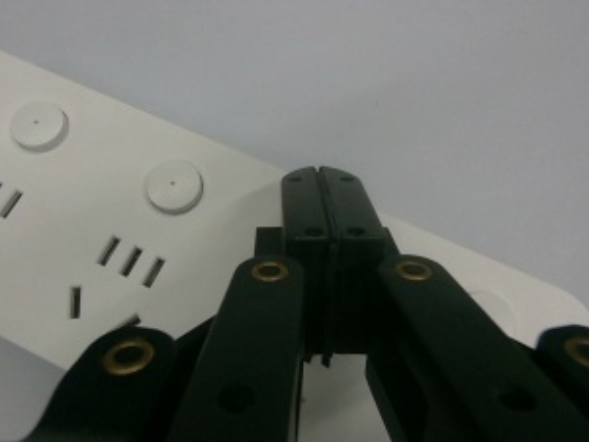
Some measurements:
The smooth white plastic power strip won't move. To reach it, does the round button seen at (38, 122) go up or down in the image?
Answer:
down
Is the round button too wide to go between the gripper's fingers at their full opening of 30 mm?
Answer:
no
